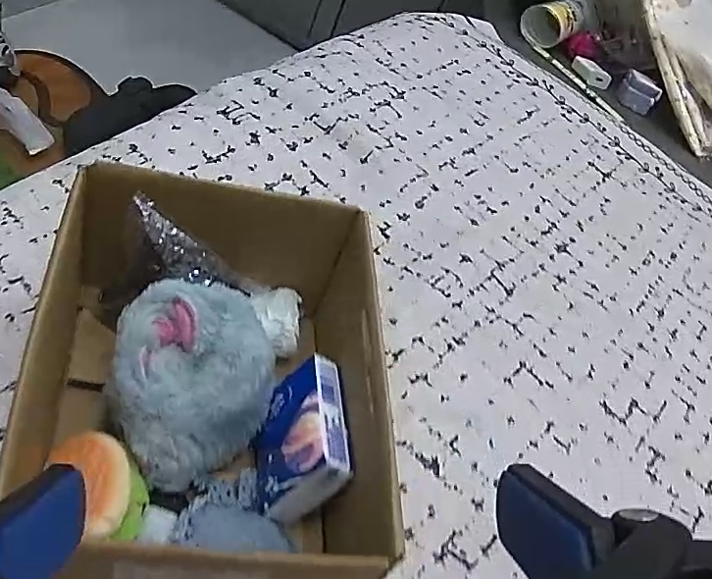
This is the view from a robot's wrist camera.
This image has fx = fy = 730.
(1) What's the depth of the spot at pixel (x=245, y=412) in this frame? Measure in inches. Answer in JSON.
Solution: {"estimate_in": 13}
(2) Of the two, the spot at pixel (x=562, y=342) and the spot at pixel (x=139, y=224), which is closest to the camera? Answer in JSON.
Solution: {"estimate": "spot at pixel (x=139, y=224)"}
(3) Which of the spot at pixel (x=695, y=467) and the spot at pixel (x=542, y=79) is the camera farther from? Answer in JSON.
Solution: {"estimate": "spot at pixel (x=542, y=79)"}
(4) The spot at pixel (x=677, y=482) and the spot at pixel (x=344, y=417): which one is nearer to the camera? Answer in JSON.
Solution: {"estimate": "spot at pixel (x=344, y=417)"}
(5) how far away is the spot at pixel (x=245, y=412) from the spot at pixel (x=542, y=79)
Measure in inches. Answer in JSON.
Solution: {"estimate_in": 23}
